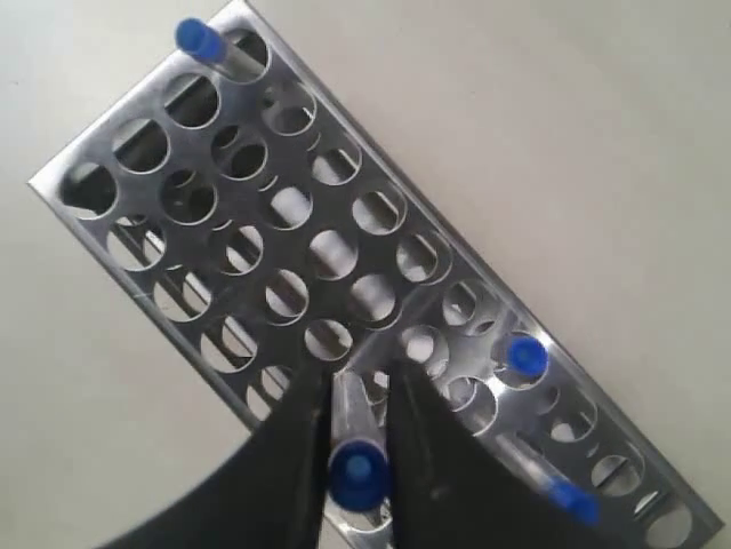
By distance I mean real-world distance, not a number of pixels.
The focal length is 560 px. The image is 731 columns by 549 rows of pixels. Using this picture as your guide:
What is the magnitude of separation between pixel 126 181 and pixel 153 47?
127mm

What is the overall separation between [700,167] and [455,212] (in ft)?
0.433

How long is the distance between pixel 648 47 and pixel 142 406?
0.327 metres

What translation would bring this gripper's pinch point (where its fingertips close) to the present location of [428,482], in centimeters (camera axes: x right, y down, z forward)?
(0.9, -0.2, -4.6)

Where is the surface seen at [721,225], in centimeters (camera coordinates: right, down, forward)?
(18.9, -1.3, 30.0)

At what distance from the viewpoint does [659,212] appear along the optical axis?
301 millimetres

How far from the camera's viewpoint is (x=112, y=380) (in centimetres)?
29.5

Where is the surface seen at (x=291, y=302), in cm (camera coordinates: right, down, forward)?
(-2.8, 2.0, 21.9)

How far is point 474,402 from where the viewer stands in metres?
0.217

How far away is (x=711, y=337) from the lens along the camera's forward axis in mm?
298

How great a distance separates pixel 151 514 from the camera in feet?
0.958

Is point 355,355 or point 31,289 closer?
point 355,355

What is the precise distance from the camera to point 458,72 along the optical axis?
0.304 metres

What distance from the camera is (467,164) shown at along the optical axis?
30.2cm

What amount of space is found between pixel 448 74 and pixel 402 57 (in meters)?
0.026

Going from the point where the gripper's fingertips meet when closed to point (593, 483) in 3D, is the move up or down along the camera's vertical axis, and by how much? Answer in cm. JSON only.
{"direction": "down", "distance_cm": 5.4}

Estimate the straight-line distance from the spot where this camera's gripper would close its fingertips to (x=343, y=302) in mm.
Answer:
97

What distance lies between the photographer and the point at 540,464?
0.663 feet

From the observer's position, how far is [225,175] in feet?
0.702

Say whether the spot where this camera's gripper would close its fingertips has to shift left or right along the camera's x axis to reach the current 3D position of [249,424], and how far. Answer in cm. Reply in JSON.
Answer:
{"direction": "left", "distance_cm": 4.2}

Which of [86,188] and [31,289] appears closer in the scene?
[86,188]

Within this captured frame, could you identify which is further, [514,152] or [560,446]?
[514,152]

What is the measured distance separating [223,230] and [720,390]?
266 mm

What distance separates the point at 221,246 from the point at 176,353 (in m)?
0.107

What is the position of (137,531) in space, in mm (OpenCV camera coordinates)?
(-24, 30, 61)
